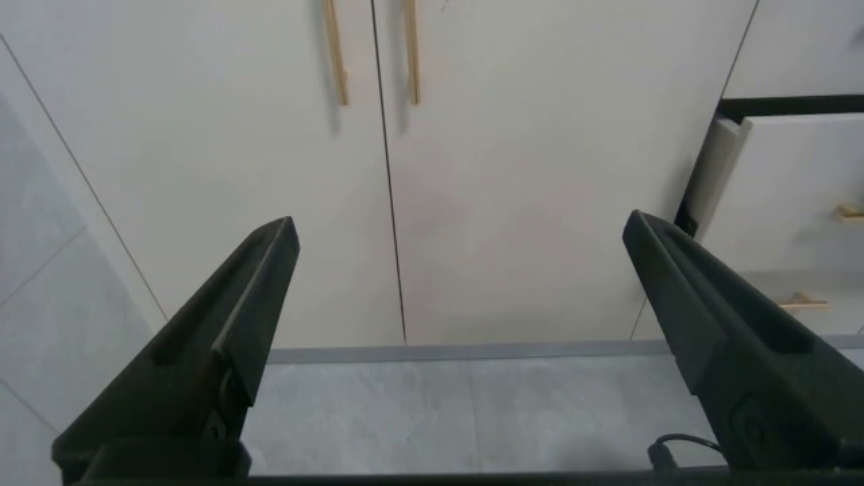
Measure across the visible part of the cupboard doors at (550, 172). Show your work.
Physical span ≈ 40.1 cm
Edges: (392, 172), (690, 172)
Apparent span = 690 - 392 = 298 px
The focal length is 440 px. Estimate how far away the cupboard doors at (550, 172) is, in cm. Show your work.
Distance = focal length * physical span / apparent span = 440 * 40.1 / 298 = 59.2 cm
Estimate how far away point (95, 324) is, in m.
0.637
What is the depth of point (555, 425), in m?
0.793
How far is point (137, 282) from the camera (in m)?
0.692
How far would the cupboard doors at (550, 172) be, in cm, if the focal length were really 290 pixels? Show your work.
Distance = focal length * physical span / apparent span = 290 * 40.1 / 298 = 39.0 cm
